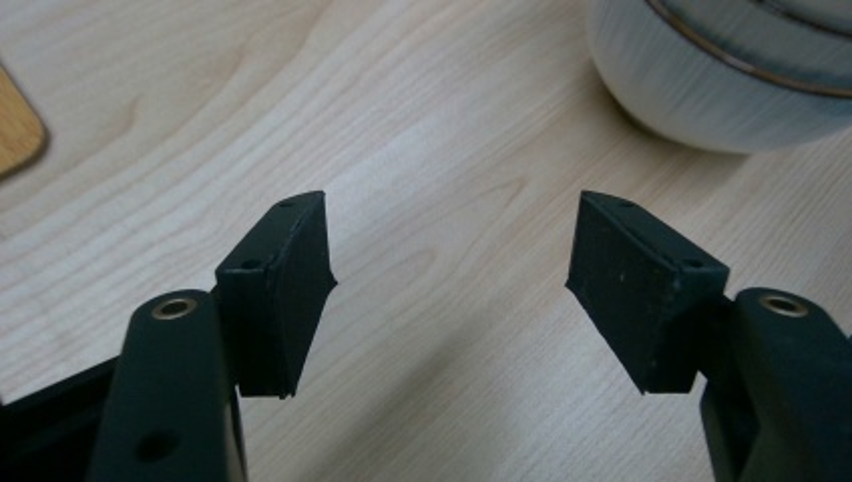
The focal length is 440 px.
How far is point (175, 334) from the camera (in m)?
0.07
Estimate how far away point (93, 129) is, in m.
0.17
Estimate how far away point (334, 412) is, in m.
0.14
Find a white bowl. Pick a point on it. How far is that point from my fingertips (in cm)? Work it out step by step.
Where the fingertips would meet: at (445, 222), depth ≈ 10.8 cm
White bowl: at (726, 105), depth ≈ 13.5 cm
Forward = object depth - fingertip depth = 13.5 - 10.8 = 2.7 cm
Right of the fingertips ≈ 8.9 cm
Down from the fingertips ≈ -3.8 cm
Distance = sqrt(forward^2 + right^2 + down^2) = sqrt(2.7^2 + 8.9^2 + (-3.8)^2) = 10.0 cm
